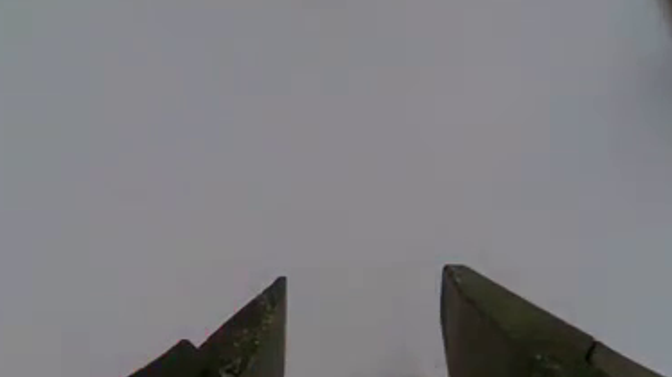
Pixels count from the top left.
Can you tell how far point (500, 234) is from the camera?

Around 27.9 centimeters.

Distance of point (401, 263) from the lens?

Around 26.5 centimeters.

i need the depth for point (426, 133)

Around 29.1 centimeters.

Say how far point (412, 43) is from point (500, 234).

Around 10.9 centimeters.

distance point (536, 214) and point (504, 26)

Around 10.9 centimeters.

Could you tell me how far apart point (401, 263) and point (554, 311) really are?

Around 7.3 centimeters.

